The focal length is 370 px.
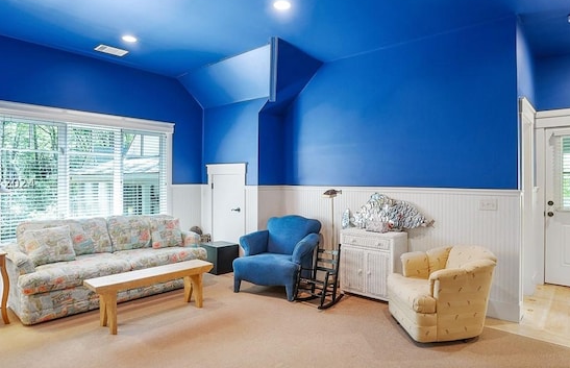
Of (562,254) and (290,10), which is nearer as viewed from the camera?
(290,10)

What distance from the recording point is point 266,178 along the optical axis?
17.5 feet

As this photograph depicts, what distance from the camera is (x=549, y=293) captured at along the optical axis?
171 inches

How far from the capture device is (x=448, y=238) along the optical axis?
389 centimetres

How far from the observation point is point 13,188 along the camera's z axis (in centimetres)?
417

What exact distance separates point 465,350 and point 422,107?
247 cm

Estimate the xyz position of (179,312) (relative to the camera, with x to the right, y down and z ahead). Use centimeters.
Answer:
(-107, 130, 370)

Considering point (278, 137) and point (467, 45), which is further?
point (278, 137)

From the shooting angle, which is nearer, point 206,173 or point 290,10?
point 290,10

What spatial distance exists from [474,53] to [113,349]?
4.30 metres

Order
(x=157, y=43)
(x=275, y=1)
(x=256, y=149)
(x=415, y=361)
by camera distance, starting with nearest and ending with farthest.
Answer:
(x=415, y=361) < (x=275, y=1) < (x=157, y=43) < (x=256, y=149)

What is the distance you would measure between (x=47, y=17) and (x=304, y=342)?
13.0 feet

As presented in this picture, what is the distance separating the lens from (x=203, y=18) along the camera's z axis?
366 centimetres

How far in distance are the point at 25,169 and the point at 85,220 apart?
2.92ft

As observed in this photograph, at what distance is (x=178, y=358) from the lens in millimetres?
2744

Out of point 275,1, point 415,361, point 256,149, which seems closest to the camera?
point 415,361

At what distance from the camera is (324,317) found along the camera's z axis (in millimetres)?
3578

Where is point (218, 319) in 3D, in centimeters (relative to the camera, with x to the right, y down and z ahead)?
(-64, 130, 350)

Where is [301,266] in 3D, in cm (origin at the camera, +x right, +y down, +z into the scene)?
(19, 95, 424)

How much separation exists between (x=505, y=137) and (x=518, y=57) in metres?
0.78

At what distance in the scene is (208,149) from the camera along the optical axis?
19.8 feet

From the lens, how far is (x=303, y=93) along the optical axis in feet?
17.0

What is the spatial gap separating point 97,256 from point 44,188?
116 centimetres
